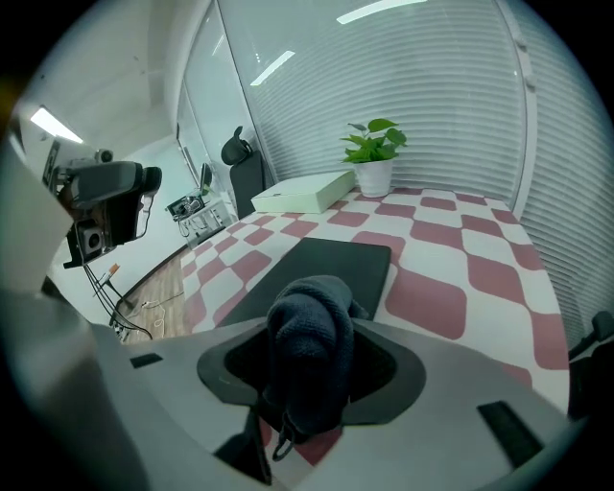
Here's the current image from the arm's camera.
In this image, the depth of the pale green box @ 301,191 is roughly 38.3cm.
In this image, the depth of the potted plant @ 372,158 is roughly 31.7cm.
In this image, the depth of the spot at 416,151 is roughly 33.2cm.
